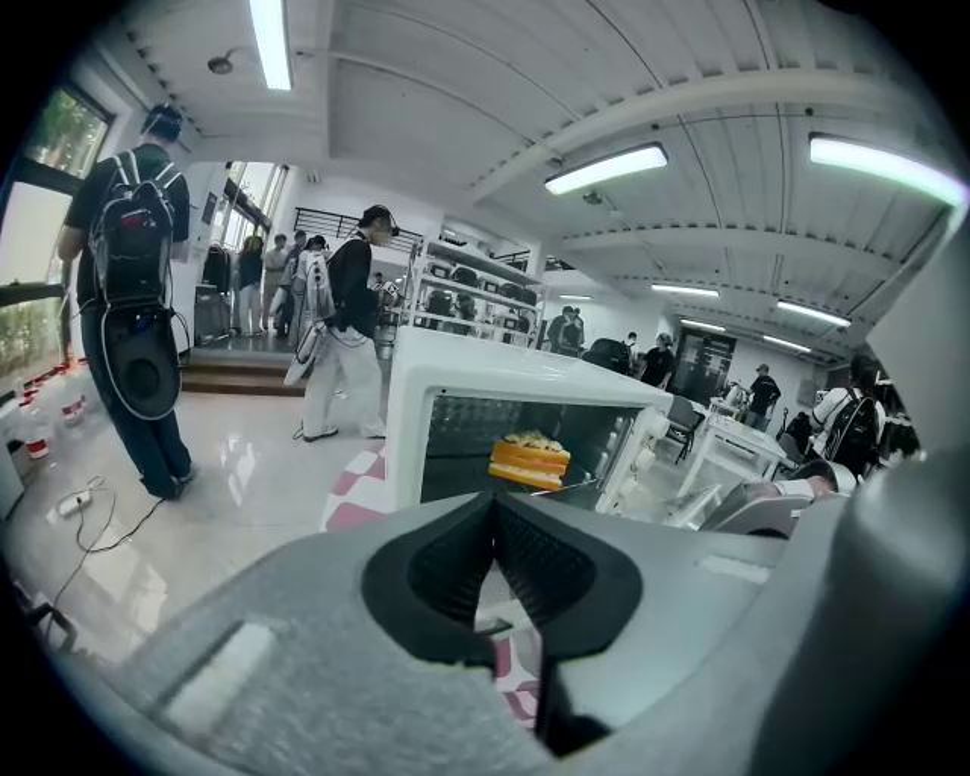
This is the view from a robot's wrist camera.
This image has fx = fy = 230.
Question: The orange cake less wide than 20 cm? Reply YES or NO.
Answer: YES

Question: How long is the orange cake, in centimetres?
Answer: about 11.0 cm

